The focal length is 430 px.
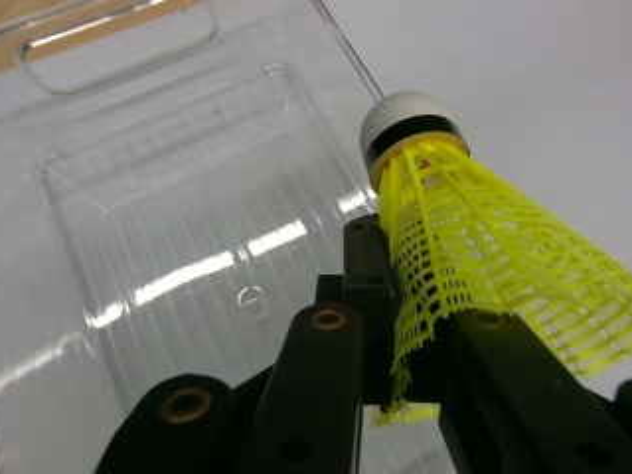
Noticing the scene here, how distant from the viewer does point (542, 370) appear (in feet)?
0.193

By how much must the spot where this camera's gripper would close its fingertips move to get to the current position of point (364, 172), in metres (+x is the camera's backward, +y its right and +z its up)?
(-0.120, 0.010, 0.043)

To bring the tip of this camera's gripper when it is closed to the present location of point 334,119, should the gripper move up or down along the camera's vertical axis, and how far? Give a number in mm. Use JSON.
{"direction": "up", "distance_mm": 74}

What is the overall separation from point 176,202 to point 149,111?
6.0 cm

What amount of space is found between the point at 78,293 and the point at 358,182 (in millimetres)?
153

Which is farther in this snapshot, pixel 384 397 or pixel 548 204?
pixel 548 204

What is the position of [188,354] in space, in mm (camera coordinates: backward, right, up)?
(-209, -60, -56)

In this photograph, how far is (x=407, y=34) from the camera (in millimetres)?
259

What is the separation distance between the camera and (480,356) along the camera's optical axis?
62 mm

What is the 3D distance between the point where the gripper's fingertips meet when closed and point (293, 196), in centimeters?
12.5

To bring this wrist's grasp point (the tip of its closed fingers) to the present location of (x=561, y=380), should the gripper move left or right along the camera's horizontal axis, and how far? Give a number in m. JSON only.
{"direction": "right", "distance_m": 0.017}

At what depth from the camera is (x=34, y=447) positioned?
20.0cm

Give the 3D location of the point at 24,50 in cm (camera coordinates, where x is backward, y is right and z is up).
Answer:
(-28.7, -18.7, 12.0)

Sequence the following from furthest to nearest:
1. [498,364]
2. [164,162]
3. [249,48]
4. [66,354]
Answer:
[249,48] → [164,162] → [66,354] → [498,364]

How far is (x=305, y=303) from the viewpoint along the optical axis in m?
0.213

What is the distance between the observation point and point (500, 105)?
24.3 cm

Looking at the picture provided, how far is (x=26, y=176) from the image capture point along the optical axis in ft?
0.792

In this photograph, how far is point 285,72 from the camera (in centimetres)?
25.4

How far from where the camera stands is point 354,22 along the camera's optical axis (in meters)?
0.263

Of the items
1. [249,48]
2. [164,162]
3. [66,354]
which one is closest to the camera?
[66,354]

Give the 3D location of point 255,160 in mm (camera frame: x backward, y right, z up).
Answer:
(-238, -33, 42)

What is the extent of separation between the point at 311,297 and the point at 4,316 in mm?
150

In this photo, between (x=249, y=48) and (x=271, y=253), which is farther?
(x=249, y=48)

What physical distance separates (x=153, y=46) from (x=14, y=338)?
178 millimetres

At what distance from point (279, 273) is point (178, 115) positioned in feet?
0.360

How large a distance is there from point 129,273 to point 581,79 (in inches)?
10.96

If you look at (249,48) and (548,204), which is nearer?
(548,204)
